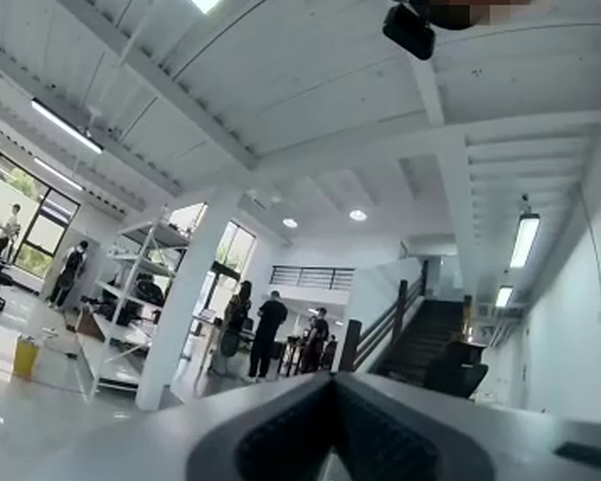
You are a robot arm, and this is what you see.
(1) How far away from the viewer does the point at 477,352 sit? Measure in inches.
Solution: Depth: 55.2 in.
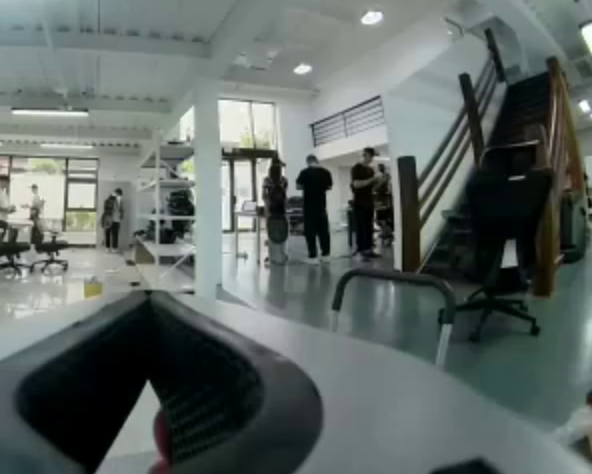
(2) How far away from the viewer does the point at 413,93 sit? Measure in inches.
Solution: Depth: 150.3 in.
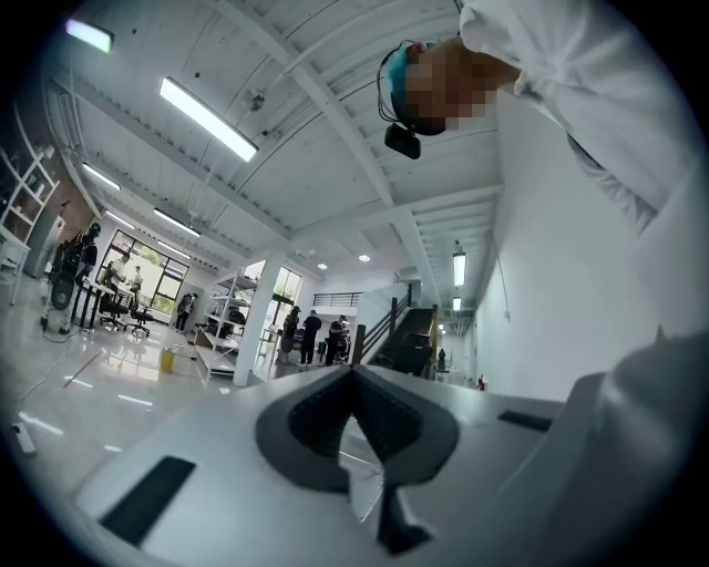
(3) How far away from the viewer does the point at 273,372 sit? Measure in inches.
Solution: Depth: 108.3 in.
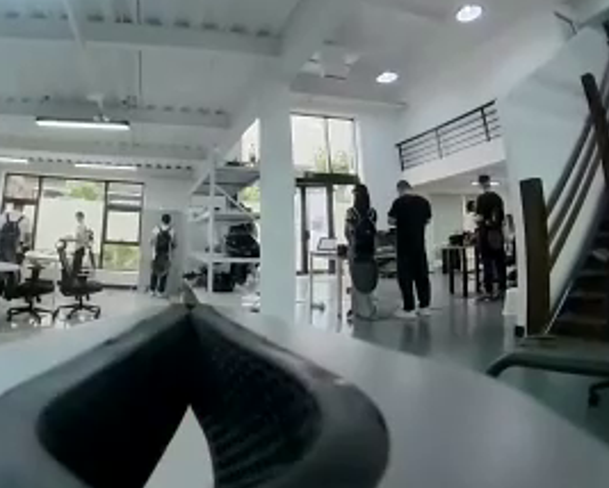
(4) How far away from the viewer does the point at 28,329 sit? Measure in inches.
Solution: Depth: 125.2 in.
